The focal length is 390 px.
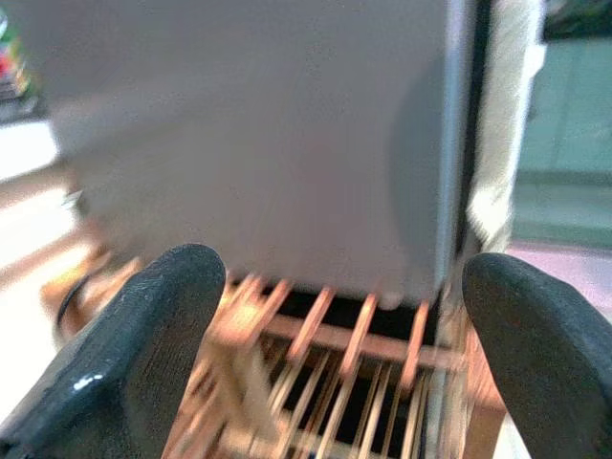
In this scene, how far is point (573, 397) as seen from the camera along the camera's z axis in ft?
0.206

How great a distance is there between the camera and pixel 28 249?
434mm

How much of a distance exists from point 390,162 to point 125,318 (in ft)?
0.880

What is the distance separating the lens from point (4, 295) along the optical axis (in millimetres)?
417

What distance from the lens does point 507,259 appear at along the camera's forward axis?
0.090 meters

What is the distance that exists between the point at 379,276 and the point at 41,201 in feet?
1.276

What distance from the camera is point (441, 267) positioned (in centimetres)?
33.7

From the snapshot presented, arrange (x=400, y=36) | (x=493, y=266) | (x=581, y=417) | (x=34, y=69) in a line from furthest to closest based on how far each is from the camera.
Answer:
(x=34, y=69) → (x=400, y=36) → (x=493, y=266) → (x=581, y=417)

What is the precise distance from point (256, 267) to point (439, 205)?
20.7cm

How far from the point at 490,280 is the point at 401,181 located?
0.745 feet

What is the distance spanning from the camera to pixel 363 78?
283 millimetres

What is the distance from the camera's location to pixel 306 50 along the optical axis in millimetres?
287

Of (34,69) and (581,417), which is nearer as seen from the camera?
(581,417)

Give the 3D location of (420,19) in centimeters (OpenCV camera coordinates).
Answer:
(7.2, -13.7, 25.2)

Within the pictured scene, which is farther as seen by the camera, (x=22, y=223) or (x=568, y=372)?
(x=22, y=223)

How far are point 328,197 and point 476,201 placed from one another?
121 millimetres

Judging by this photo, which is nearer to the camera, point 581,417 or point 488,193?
point 581,417

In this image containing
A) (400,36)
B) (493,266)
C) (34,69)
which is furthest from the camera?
(34,69)

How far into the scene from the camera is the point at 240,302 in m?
0.374

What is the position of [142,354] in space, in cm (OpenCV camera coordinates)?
(-2.6, 2.0, 6.0)

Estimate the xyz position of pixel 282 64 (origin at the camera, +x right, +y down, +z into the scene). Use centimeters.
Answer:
(-2.2, -12.7, 29.9)

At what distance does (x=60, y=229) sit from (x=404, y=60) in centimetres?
43.3

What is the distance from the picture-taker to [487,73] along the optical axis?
25.4 cm
